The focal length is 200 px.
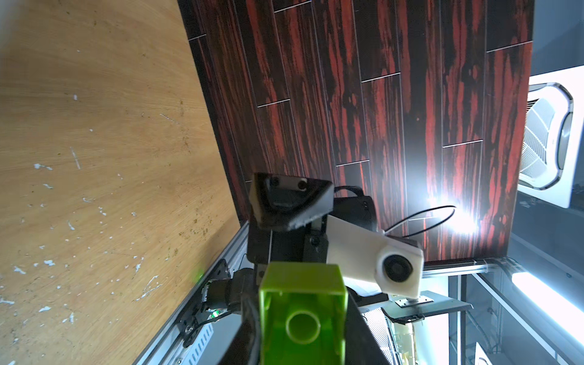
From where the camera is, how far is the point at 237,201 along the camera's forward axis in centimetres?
77.7

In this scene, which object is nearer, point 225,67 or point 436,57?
point 436,57

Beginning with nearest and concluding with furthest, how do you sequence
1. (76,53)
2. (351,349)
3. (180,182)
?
(351,349) → (76,53) → (180,182)

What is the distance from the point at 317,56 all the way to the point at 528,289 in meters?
0.840

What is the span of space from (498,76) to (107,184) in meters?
0.940

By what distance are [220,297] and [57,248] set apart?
30.7 cm

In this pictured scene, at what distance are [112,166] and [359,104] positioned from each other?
24.11 inches

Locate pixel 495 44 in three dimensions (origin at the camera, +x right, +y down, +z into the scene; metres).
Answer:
(0.526, -0.355, 0.548)

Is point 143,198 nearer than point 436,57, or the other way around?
point 143,198

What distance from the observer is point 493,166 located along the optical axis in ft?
2.085

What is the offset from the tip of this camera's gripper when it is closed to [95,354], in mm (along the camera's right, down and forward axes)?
(-287, 172, 192)

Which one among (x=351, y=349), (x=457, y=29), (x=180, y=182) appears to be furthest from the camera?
(x=457, y=29)

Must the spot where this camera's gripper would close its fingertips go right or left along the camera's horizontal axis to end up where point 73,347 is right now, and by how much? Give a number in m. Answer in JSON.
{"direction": "left", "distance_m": 0.295}

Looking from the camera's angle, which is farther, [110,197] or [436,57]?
[436,57]

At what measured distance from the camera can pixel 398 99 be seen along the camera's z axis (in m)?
0.615

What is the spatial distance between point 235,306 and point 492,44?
903 mm

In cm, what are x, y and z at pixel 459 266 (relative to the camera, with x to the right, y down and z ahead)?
(58.1, 27.5, 73.9)

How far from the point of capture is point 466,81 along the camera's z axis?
22.85 inches

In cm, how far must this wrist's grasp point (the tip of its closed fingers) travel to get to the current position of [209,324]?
54.5

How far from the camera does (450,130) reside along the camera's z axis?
0.622m

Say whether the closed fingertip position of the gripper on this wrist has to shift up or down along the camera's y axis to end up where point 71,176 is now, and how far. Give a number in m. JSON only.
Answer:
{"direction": "up", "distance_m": 0.062}

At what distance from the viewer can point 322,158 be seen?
691 mm

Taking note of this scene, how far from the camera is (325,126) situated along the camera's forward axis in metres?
0.661

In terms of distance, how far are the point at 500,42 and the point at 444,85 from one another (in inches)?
6.12

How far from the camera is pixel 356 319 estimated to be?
0.075 metres

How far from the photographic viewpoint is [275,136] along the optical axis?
2.265 feet

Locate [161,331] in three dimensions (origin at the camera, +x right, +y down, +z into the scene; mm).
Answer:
(-261, 260, 388)
